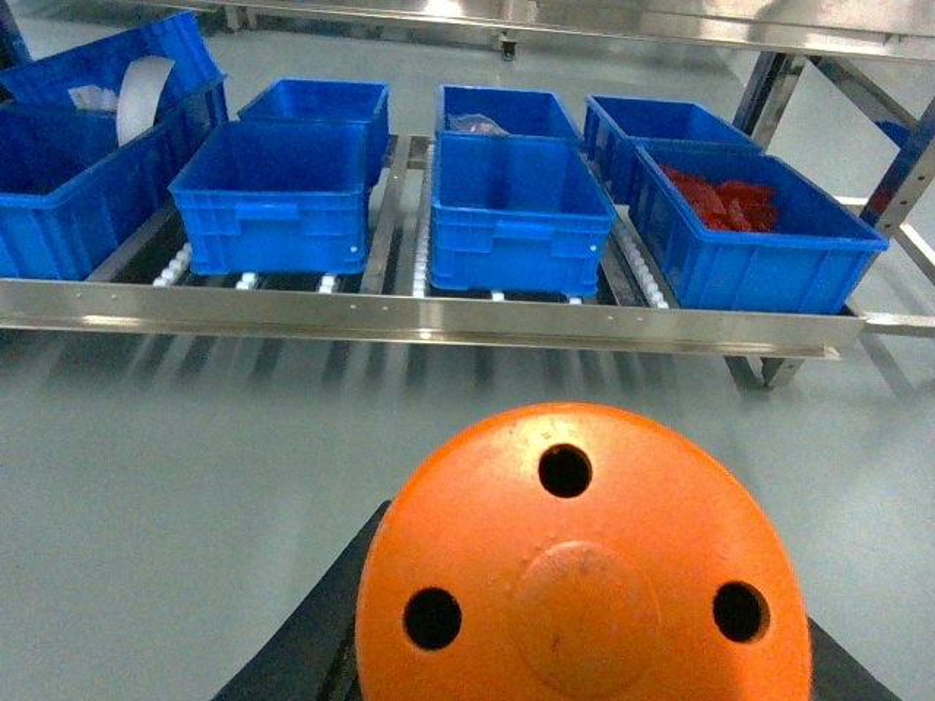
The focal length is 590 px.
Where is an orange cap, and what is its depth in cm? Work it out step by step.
Pixel: (570, 554)
Opposite edges: (370, 552), (783, 552)
Span in pixels = 783 - 370 = 413 px
Actual span ≈ 5.6 cm
Distance = focal length · actual span / span in pixels = 590 · 5.6 / 413 = 8.0 cm
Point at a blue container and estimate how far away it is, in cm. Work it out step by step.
Pixel: (514, 247)
Opposite edges: (432, 211), (613, 220)
Span in pixels = √((613 - 432)² + (220 - 211)²) = 181 px
Actual span ≈ 31.7 cm
Distance = focal length · actual span / span in pixels = 590 · 31.7 / 181 = 103.3 cm
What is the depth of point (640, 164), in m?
1.36
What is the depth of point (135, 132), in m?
1.25
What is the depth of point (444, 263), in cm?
106.4
